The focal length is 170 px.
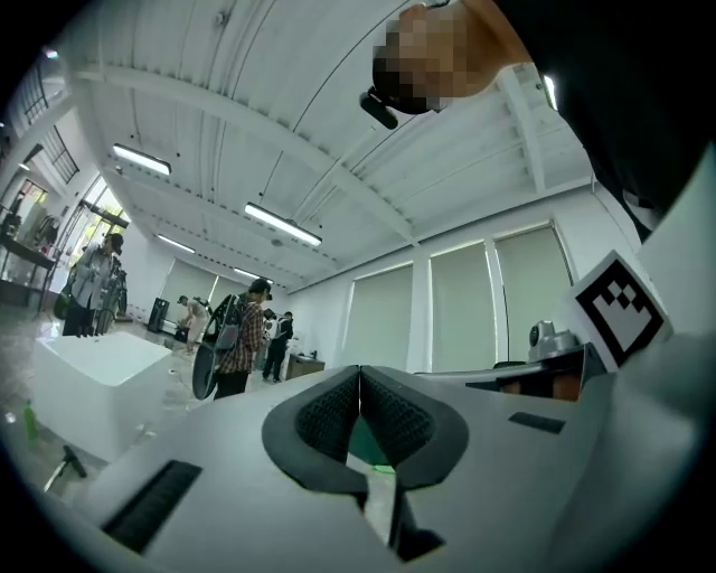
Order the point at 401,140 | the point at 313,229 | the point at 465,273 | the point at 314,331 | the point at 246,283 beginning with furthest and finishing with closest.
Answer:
1. the point at 246,283
2. the point at 314,331
3. the point at 313,229
4. the point at 465,273
5. the point at 401,140

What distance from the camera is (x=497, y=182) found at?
4.457 feet

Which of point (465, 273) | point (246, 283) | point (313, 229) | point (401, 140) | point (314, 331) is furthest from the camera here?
point (246, 283)

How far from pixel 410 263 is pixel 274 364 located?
3430 millimetres

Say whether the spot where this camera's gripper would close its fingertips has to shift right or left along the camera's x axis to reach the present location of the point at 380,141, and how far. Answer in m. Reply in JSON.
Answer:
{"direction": "right", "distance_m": 0.204}

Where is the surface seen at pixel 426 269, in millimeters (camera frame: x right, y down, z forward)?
(968, -227, 2284)

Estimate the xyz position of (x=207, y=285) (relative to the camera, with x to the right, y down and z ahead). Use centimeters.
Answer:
(-461.2, 2.2, 417.9)

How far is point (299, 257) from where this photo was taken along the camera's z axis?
3780 millimetres

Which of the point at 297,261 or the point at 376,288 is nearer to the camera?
the point at 376,288

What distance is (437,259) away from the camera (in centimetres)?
229.4

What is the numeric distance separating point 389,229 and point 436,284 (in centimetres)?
107.3

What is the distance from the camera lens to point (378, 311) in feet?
9.276

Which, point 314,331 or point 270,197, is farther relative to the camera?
point 314,331

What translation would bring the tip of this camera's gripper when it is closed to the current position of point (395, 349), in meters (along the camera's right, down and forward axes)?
(0.534, 0.888, 2.233)

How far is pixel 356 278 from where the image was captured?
3.443 m

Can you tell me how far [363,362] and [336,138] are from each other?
303.8 centimetres

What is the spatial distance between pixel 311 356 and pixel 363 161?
3.628m

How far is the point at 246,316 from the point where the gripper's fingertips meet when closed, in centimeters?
142.8

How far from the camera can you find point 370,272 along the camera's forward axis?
3.179 metres

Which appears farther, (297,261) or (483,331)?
(297,261)

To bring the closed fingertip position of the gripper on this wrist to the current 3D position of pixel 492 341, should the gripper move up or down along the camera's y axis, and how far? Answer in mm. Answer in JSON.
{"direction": "down", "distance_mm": 557}

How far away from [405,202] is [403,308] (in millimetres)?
1494

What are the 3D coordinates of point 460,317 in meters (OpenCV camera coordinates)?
(1.235, 0.389, 1.848)

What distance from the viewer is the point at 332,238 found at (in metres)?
2.927

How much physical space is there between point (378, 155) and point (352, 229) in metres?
1.290

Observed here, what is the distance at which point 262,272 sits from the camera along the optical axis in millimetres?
4373

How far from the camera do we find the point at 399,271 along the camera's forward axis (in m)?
2.765
